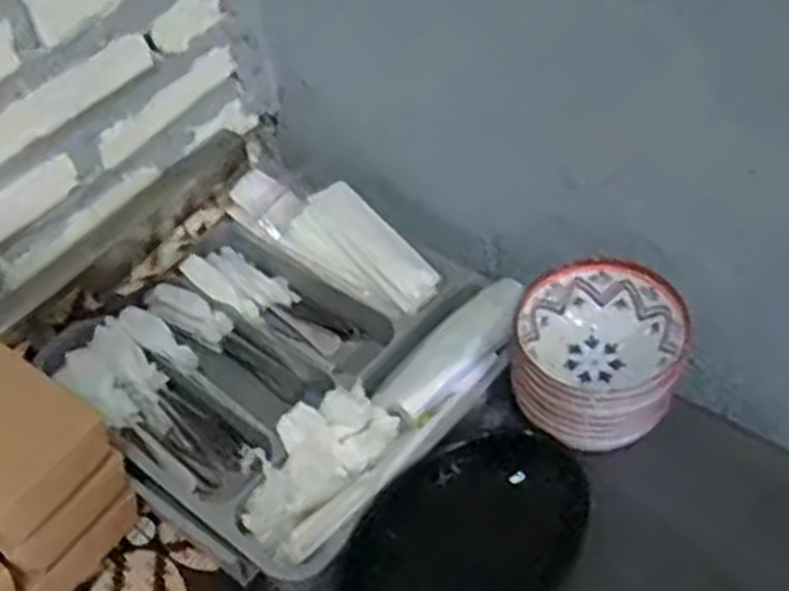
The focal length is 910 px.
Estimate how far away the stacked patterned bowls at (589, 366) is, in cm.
69.6
